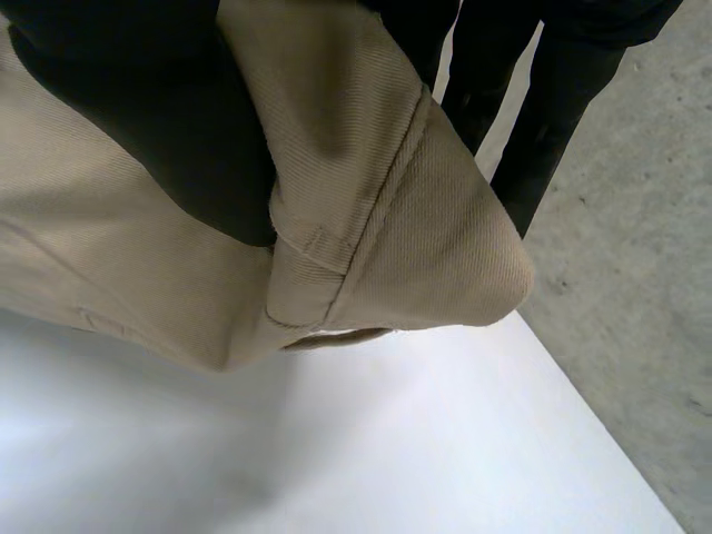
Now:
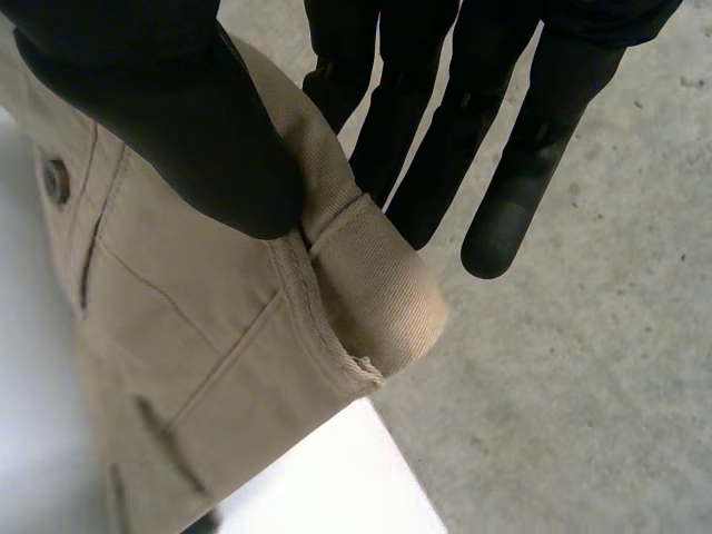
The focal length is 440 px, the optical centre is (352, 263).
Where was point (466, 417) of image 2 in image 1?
[678, 375]
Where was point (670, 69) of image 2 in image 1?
out of view
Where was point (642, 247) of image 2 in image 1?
out of view
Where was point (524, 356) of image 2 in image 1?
out of view
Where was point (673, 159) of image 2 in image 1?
out of view
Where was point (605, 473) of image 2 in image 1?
out of view
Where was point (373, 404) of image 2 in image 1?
[558, 363]
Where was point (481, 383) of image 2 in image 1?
[696, 336]
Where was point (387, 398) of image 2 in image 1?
[575, 357]
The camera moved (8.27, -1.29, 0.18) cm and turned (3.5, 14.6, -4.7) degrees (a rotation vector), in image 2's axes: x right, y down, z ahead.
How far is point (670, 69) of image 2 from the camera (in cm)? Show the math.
Same point in image 1: out of view, so can't triangulate
Depth ≈ 48.9 cm
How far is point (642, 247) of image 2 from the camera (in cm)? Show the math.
Same point in image 1: out of view, so can't triangulate
Depth ≈ 51.6 cm
